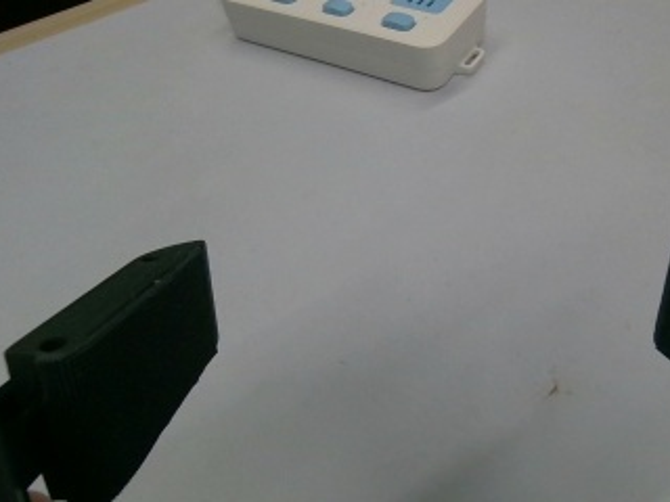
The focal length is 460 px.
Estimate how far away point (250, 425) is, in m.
0.16
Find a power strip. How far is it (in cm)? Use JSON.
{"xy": [407, 40], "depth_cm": 24.0}
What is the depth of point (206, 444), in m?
0.16
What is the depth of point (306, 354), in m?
0.18
